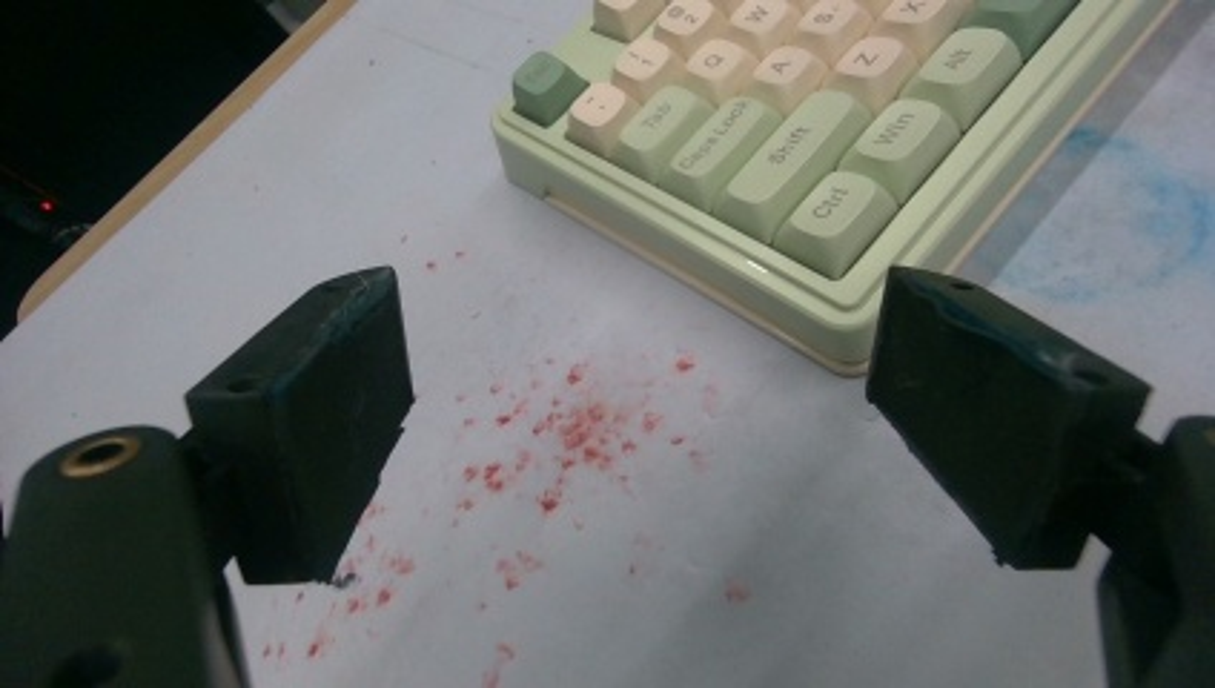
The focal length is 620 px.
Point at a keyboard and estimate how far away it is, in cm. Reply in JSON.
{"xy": [798, 144], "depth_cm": 14.6}
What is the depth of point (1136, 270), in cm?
13.2
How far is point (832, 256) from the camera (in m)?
0.13
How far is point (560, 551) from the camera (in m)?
0.15
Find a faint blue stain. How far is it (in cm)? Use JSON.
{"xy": [1124, 239], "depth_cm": 13.6}
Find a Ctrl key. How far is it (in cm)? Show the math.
Pixel: (545, 84)
Edges: (520, 114), (564, 64)
Apparent size = sqrt((564 - 520)^2 + (114 - 64)^2) = 67 px
True size: about 2.0 cm
Distance = focal length * true size / apparent size = 620 * 2.0 / 67 = 18.5 cm
